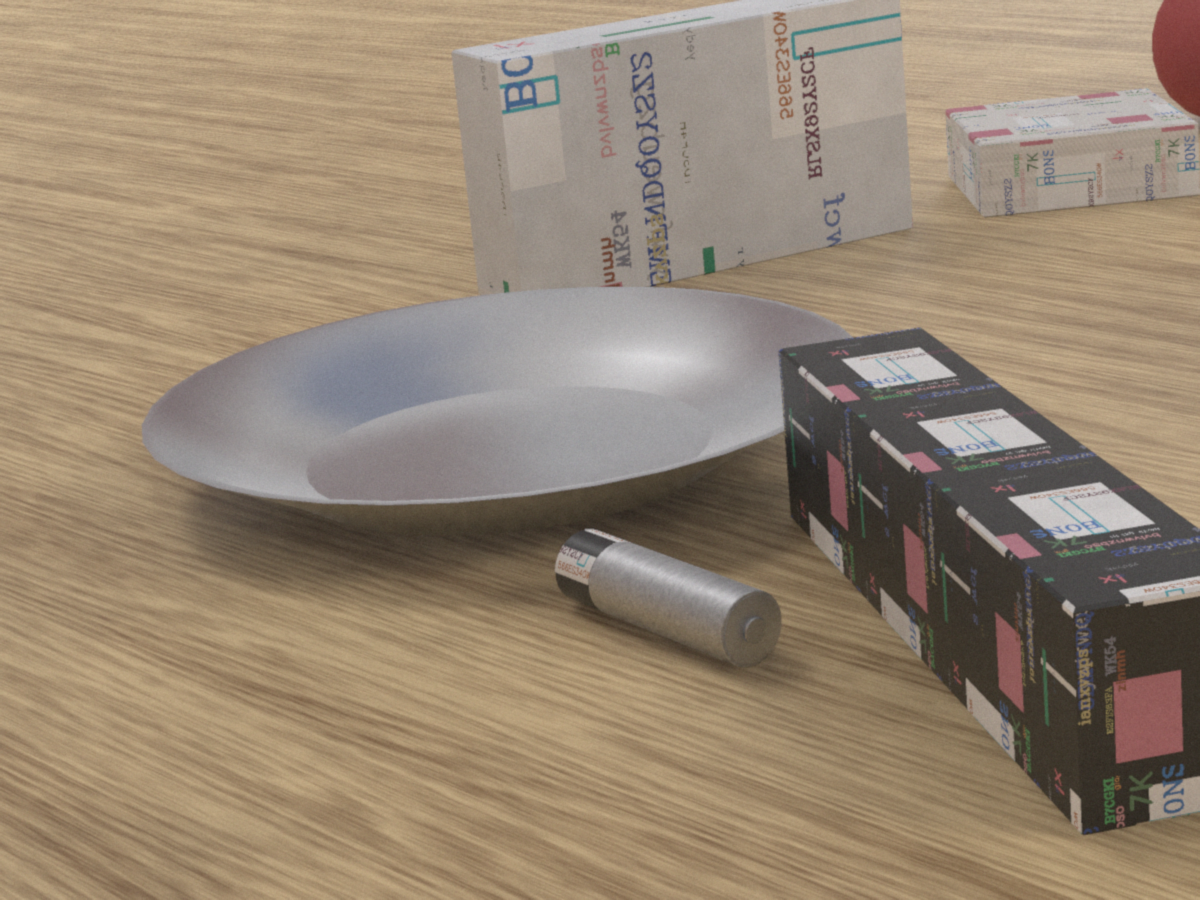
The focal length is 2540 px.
distance from camera to the plate near 489,407: 78.7 cm
additional distance the battery near 669,597 beyond the box near 1007,567: 8.4 cm
camera range to the spot at pixel 597,845: 50.7 cm
measured depth of the spot at pixel 1038,887: 47.4 cm
